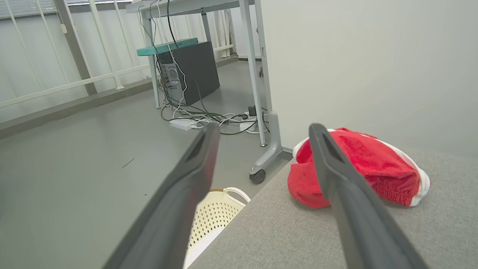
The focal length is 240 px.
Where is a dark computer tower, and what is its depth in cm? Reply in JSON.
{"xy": [195, 59], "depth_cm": 187.4}
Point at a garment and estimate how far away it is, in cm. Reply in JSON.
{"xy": [397, 180], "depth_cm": 28.4}
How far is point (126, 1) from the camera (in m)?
2.237
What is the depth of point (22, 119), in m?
1.920
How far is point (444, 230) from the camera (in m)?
0.260
